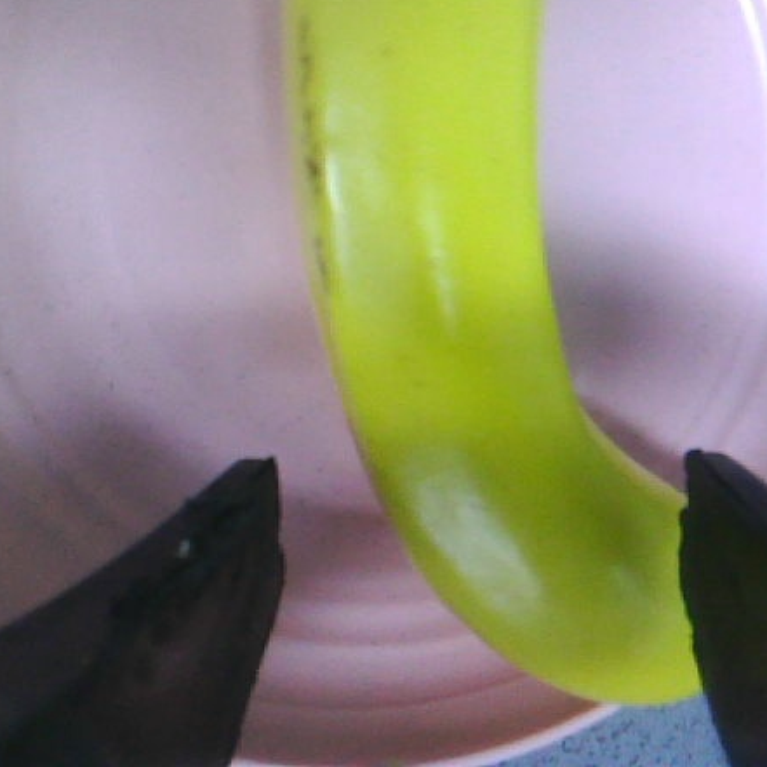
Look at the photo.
Which way should you move, and how far in each direction, so you point directly at the pink plate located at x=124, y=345? Round it.

0.05 metres left / 0.02 metres up

At what distance from the camera does the pink plate appear? Round it.

0.13 metres

